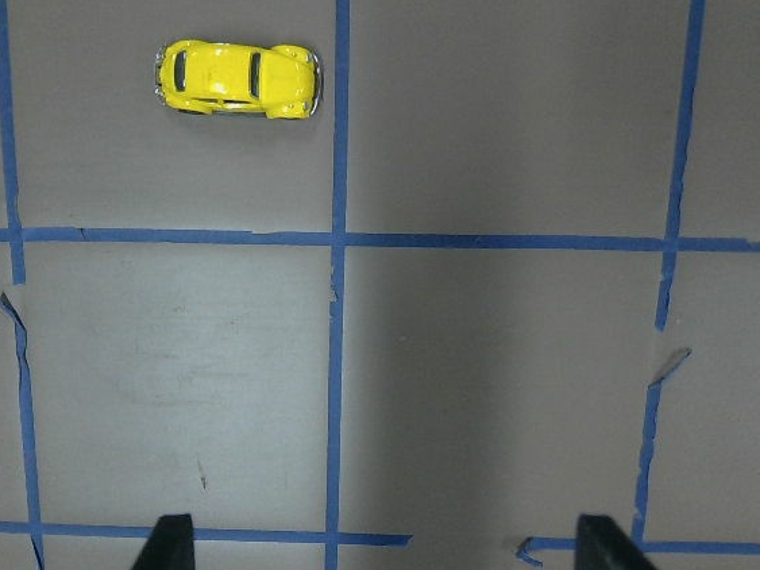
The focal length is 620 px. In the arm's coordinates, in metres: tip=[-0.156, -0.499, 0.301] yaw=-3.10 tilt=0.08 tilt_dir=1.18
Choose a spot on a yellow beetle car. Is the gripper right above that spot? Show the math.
Yellow beetle car: at (203, 77)
Spot straight below the gripper: (362, 308)
Offset right in the picture ≈ -0.106 m
Offset up in the picture ≈ 0.161 m
Picture right, in the arm's axes = (cos(yaw), sin(yaw)) = (cos(-3.10), sin(-3.10)) = (-0.999, -0.042)
Picture up, in the arm's axes = (-sin(yaw), cos(yaw)) = (0.042, -0.999)
Move = offset right × picture right + offset up × picture up = -0.106 × (-0.999, -0.042) + 0.161 × (0.042, -0.999) = (0.113, -0.156) m
New position = tip + move = (-0.156, -0.499) + (0.113, -0.156) = (-0.043, -0.655) m
Distance to move = √(0.113² + (-0.156)²) = 0.193 m
Lined up (within 0.02 m)? 0.193 ≥ 0.02, so no
